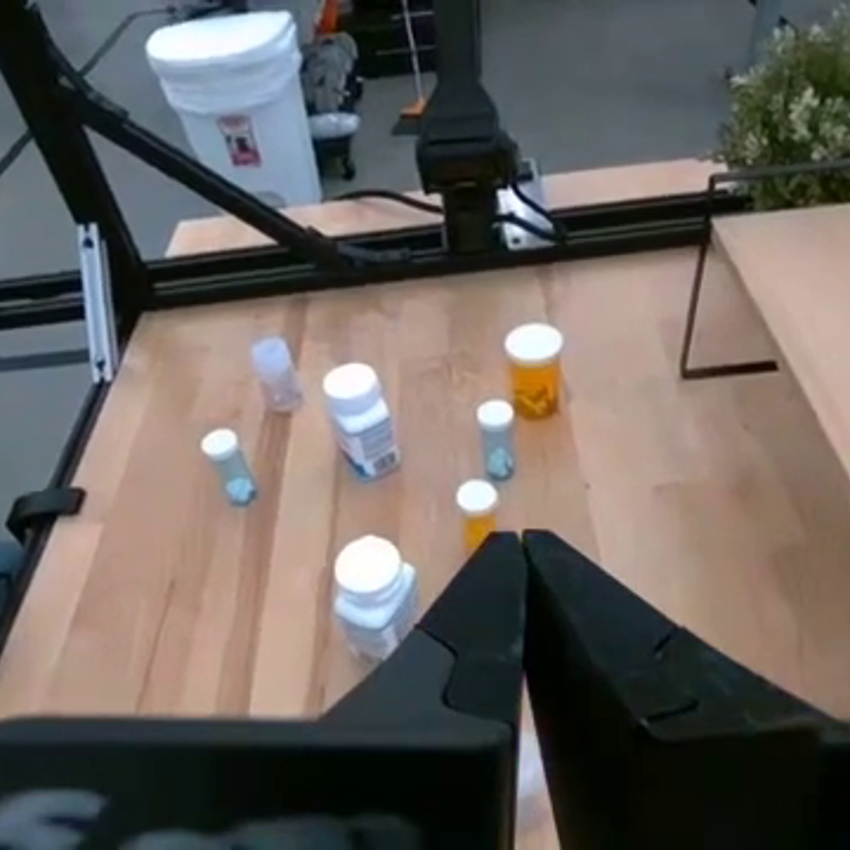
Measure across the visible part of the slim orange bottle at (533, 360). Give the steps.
True size ≈ 7.7 cm
Opposite edges: (533, 324), (533, 419)
Size in pixels = 419 - 324 = 95 px
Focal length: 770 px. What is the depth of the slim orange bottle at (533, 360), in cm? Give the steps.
Distance from the camera = focal length * true size / size in pixels = 770 * 7.7 / 95 = 62.4 cm
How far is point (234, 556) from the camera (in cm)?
56.5
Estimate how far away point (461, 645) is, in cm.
7.0
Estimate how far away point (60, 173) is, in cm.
69.7
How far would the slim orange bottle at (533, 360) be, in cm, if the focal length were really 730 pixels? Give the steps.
Distance from the camera = focal length * true size / size in pixels = 730 * 7.7 / 95 = 59.2 cm
